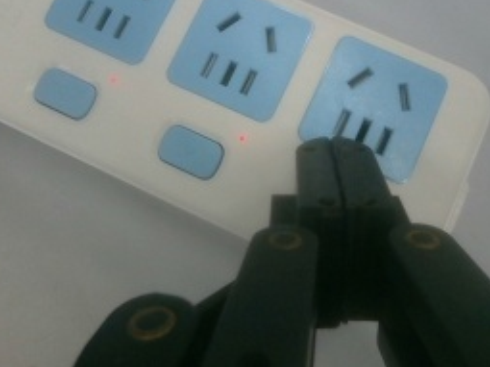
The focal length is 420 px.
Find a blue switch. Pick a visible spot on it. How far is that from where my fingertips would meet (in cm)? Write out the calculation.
Where the fingertips would meet: at (326, 168), depth ≈ 11.2 cm
Blue switch: at (193, 150), depth ≈ 12.0 cm
Forward = object depth - fingertip depth = 12.0 - 11.2 = 0.8 cm
Right of the fingertips ≈ -3.8 cm
Down from the fingertips ≈ -0.5 cm
Total distance = sqrt(forward^2 + right^2 + down^2) = sqrt(0.8^2 + (-3.8)^2 + (-0.5)^2) = 3.9 cm
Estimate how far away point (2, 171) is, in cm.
15.1
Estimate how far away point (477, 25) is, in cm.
15.5
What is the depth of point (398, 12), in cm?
15.6
